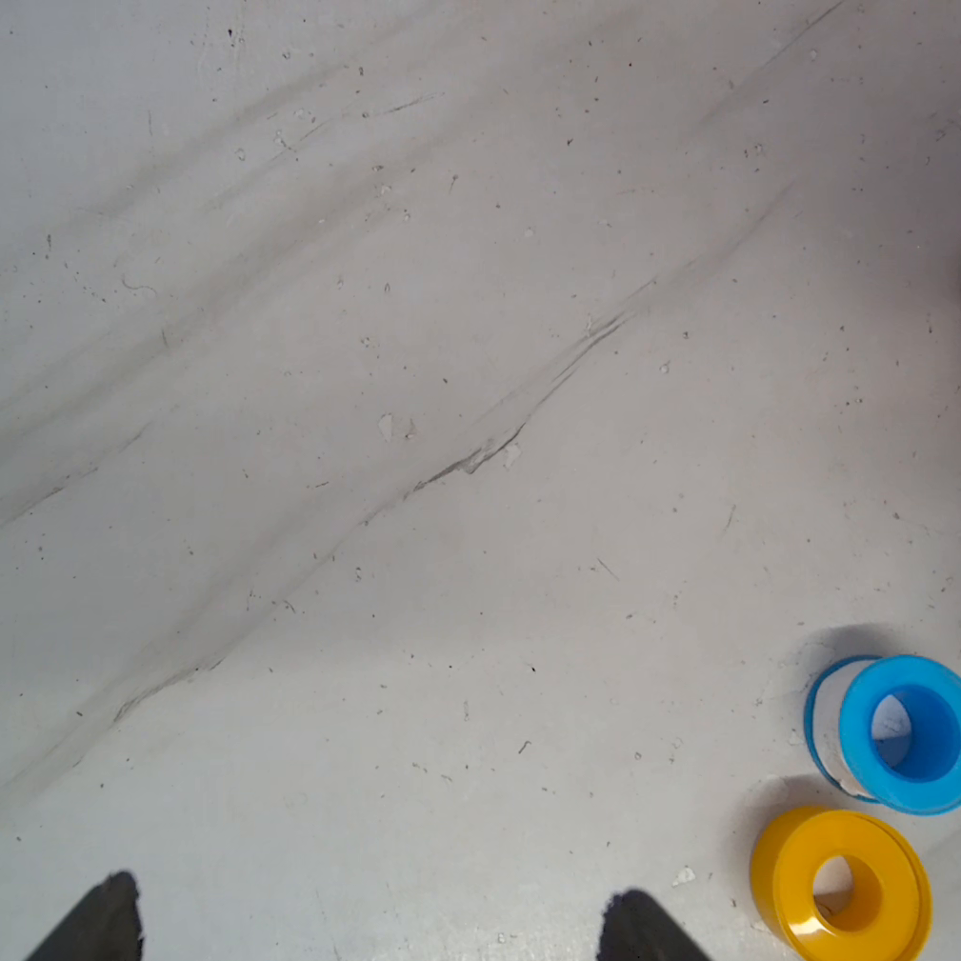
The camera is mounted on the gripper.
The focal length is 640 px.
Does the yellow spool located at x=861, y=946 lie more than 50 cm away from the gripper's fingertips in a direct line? No
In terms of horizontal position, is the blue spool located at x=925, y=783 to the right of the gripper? Yes
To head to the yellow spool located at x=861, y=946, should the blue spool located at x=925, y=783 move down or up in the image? Down
